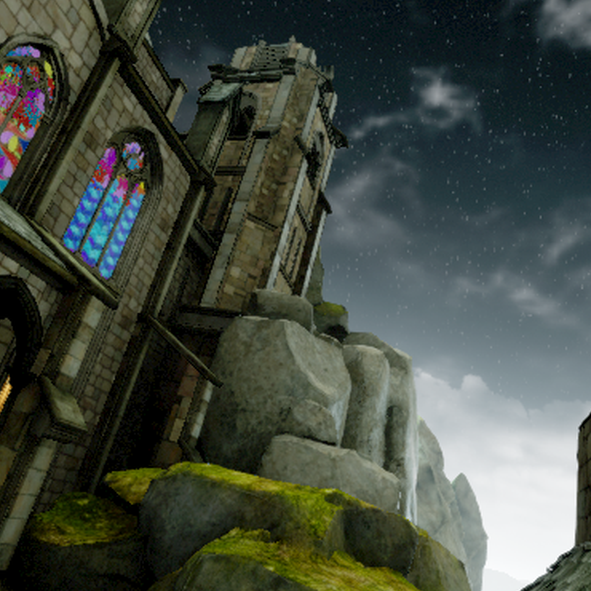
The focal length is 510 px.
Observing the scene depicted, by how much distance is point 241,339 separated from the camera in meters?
18.4

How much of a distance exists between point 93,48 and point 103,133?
234 centimetres

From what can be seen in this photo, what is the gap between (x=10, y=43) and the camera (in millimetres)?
12089

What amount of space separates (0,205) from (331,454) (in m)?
11.1

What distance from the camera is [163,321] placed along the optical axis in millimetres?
19745

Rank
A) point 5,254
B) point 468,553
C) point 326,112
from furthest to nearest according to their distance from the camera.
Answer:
1. point 468,553
2. point 326,112
3. point 5,254

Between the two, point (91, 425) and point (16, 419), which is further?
point (91, 425)

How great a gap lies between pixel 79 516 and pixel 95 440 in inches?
205

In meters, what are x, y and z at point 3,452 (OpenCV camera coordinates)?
(-5.56, 2.98, 9.45)

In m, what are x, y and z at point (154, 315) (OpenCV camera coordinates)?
(-5.02, 0.69, 17.77)

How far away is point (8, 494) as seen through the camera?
29.9 ft

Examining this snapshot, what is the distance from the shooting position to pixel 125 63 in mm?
15101

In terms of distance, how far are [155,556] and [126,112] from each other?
13.0 meters

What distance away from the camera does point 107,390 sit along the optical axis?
1661 cm

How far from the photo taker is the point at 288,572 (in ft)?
24.2

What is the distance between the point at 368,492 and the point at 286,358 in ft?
16.6

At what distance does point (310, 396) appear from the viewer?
17140mm

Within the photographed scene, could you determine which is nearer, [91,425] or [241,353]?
[91,425]

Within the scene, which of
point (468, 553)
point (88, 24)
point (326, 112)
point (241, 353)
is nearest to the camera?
point (88, 24)

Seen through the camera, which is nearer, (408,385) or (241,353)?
(241,353)

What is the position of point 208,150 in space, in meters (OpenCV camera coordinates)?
(-3.59, -5.87, 20.61)

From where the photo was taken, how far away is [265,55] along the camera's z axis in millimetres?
28830

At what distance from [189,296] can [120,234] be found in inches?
148
